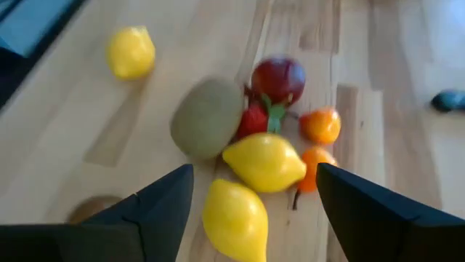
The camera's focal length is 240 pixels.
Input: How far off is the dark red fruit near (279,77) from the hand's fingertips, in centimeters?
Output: 10.4 centimetres
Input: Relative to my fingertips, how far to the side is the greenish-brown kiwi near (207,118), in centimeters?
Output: 3.3 centimetres to the left
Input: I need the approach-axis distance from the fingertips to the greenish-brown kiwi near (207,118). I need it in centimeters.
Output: 7.1 centimetres
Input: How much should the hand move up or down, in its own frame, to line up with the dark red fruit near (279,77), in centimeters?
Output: 2.9 centimetres up
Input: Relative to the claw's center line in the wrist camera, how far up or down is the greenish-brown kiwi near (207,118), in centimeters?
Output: 0.3 centimetres up
